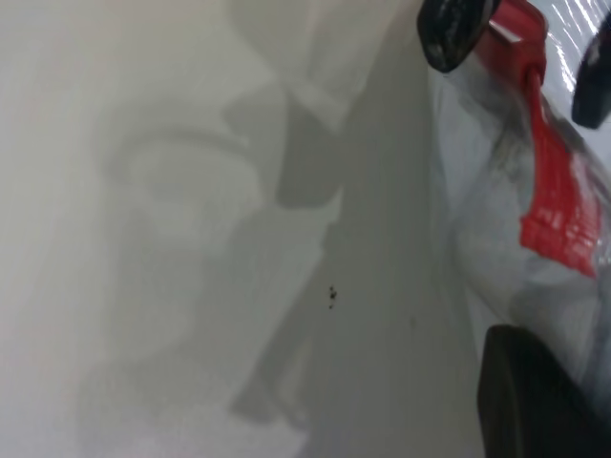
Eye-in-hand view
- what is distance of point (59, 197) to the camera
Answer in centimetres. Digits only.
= 18.2
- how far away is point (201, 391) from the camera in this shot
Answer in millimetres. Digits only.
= 173
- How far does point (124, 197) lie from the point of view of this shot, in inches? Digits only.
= 7.4
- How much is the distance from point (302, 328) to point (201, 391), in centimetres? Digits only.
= 3.7
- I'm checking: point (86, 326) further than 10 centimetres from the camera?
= Yep.
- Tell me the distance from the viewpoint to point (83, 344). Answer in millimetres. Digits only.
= 167
